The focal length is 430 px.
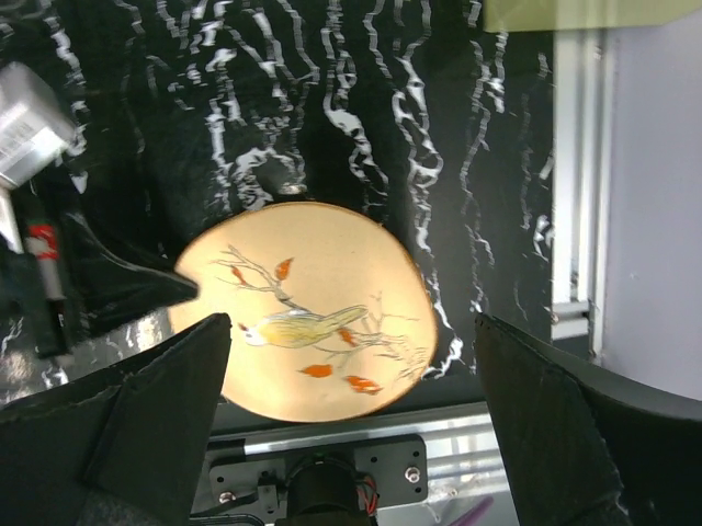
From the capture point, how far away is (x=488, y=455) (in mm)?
420

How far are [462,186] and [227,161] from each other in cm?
19.4

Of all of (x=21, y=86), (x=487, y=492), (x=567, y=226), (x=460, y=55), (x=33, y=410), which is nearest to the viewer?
(x=33, y=410)

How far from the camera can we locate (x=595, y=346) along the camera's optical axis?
0.435 meters

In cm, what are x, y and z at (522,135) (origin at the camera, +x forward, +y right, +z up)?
(35.9, 14.1, 11.1)

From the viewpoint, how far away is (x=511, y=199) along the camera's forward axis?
1.215ft

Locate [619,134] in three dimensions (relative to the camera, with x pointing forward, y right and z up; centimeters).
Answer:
(39.5, 24.5, 12.4)

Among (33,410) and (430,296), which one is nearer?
(33,410)

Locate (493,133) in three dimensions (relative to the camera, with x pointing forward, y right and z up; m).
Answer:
(0.356, 0.115, 0.112)

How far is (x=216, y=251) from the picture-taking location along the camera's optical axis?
30.2 centimetres

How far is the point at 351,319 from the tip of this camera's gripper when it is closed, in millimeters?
186

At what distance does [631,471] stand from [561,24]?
0.367 m

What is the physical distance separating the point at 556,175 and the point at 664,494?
0.361 metres

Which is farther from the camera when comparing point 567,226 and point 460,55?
point 567,226

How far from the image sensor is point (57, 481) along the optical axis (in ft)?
0.208

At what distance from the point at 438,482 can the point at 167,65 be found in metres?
0.438

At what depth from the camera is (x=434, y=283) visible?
0.378 metres

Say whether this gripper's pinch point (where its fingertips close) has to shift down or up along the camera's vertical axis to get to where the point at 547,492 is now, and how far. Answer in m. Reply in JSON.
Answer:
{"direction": "down", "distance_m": 0.030}

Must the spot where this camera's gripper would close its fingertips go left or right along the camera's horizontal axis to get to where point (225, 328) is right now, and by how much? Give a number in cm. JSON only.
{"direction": "left", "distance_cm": 4.2}

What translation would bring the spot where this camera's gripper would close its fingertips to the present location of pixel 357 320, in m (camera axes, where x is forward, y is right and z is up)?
(0.185, 0.003, -0.022)

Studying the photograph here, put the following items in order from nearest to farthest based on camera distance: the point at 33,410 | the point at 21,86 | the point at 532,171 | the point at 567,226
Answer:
the point at 33,410
the point at 21,86
the point at 532,171
the point at 567,226

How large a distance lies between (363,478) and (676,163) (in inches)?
15.13

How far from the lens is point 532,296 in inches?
15.39

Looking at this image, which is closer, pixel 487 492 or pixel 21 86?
pixel 21 86

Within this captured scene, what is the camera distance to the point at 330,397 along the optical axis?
368mm

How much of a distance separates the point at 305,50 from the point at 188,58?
0.291ft

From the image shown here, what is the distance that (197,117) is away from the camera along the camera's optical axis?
1.085 ft
